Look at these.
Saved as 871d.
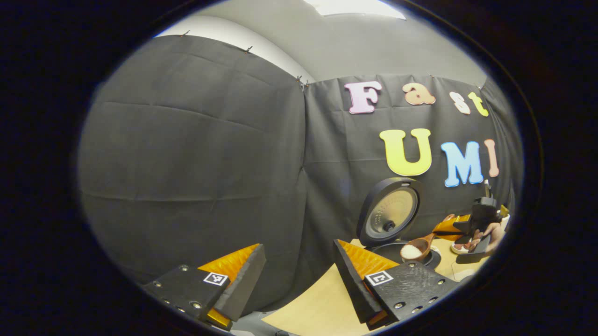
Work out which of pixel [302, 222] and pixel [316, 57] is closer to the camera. pixel [302, 222]
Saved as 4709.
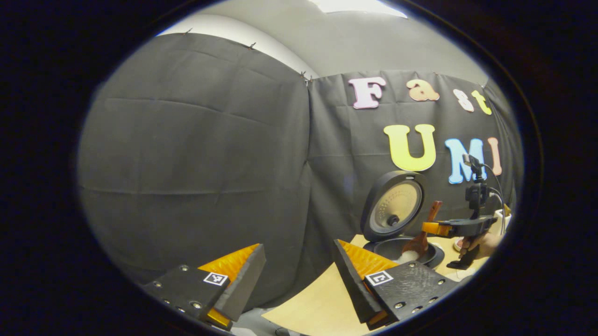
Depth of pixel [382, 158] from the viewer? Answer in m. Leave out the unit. 0.833
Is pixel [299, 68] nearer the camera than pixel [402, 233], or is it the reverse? pixel [402, 233]
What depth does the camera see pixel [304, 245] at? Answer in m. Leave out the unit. 1.026
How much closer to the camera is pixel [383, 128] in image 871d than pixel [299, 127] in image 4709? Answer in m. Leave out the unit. 0.197
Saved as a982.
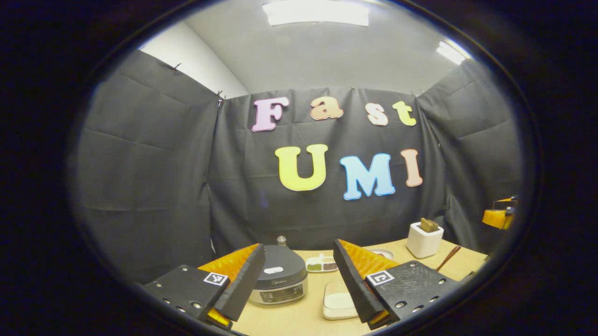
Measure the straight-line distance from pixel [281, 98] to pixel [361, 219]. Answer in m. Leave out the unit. 1.264
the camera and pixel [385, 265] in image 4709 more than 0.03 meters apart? Yes
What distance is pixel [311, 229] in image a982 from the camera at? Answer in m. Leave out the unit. 0.905
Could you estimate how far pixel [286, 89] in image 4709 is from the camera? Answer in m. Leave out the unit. 1.008
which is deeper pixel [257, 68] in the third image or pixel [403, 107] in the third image pixel [257, 68] in the third image
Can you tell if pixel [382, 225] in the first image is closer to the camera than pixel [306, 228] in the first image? Yes
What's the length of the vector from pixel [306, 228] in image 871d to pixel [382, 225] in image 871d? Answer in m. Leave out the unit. 0.701
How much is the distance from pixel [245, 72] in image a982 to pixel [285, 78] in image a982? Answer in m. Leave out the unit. 0.841
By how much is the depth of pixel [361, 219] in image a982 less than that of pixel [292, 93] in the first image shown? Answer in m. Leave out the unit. 0.244
